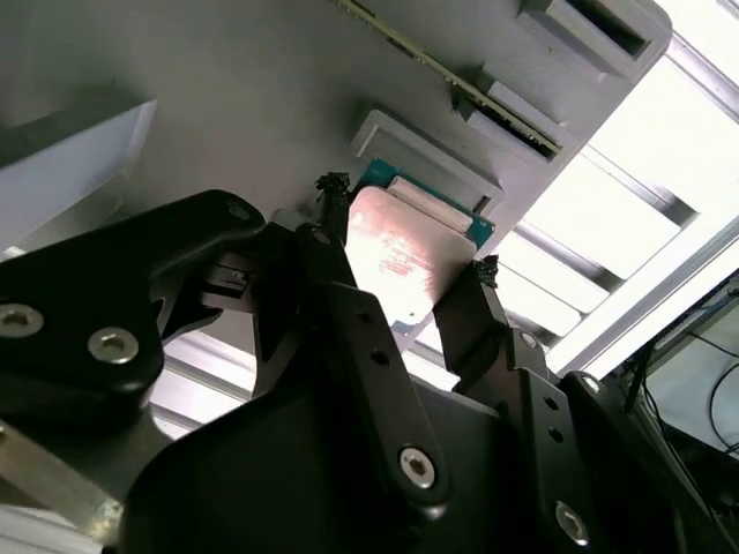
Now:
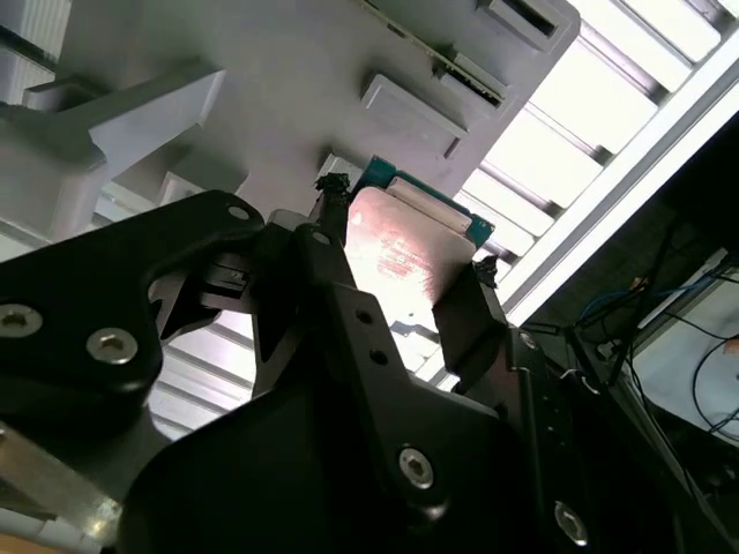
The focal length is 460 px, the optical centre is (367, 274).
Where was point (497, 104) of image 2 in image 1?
[549, 155]
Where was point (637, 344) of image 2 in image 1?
[652, 362]
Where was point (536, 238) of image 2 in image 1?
[583, 314]
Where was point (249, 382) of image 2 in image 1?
hidden
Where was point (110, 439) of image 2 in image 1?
on the gripper
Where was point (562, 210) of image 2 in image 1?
[621, 282]
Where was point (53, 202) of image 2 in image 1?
out of view
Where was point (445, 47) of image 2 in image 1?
[472, 71]
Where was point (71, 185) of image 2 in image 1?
out of view
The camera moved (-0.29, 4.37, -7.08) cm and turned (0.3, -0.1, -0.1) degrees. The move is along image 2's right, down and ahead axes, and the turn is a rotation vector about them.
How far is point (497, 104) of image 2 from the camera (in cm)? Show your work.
Same point in image 1: (549, 155)
Lens distortion: small
Without the rotation = (549, 155) rotated by (-0.3, 0.1, 0.1) degrees = (550, 158)
Shift in y = 158 - 104 = 54 px
Pixels from centre = 158 - 274 = -116 px
Depth = (focal length * move down - pixels from centre * move ahead) / shift = (460 * 4.37 - (-116) * (-7.08)) / 54 = (2010.2 - 821.28) / 54 = 1188.92 / 54 = 22.0 cm
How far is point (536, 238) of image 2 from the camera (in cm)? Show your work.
Same point in image 1: (583, 314)
Lens distortion: small
Without the rotation = (583, 314) rotated by (-0.3, 0.1, 0.1) degrees = (584, 317)
Shift in y = 317 - 238 = 79 px
Pixels from centre = 317 - 274 = 43 px
Depth = (focal length * move down - pixels from centre * move ahead) / shift = (460 * 4.37 - 43 * (-7.08)) / 79 = (2010.2 - (-304.44)) / 79 = 2314.64 / 79 = 29.3 cm
